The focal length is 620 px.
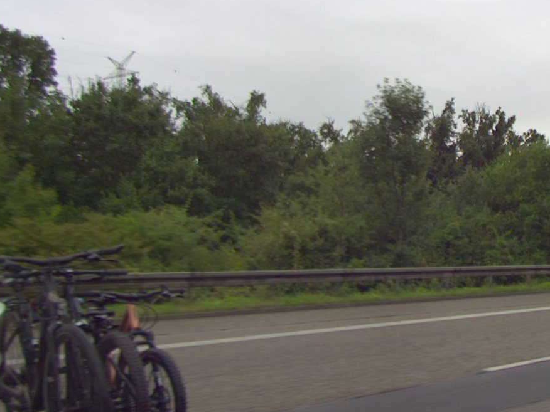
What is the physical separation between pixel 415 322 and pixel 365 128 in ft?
35.1

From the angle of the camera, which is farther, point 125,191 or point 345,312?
point 125,191

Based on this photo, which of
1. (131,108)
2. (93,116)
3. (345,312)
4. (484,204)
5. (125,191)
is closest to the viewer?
(345,312)

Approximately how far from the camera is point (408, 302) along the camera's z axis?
595 inches

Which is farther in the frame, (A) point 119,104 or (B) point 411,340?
(A) point 119,104

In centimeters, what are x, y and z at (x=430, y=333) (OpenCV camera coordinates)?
(254, 202, 988)

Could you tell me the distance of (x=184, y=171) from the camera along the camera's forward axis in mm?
41364

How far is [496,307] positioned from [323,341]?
6.34m

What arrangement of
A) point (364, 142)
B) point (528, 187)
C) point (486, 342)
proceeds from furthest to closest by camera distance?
point (528, 187) > point (364, 142) > point (486, 342)

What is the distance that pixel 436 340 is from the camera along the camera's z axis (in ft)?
30.0

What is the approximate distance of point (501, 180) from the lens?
82.3ft

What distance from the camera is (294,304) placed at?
13985 mm

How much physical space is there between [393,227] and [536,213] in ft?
21.6

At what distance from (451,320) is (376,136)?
1019cm

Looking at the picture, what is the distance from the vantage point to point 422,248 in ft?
74.5

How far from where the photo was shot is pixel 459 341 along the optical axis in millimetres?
9090

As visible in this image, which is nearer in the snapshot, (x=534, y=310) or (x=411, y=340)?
(x=411, y=340)

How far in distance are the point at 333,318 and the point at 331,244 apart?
8.81m

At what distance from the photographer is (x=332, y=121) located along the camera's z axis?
255 feet

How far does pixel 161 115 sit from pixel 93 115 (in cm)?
528

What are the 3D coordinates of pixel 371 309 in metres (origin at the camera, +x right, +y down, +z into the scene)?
(2.11, 2.18, 13.37)

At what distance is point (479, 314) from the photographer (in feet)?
41.1

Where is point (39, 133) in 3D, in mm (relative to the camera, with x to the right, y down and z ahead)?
(-14900, -4389, 43721)
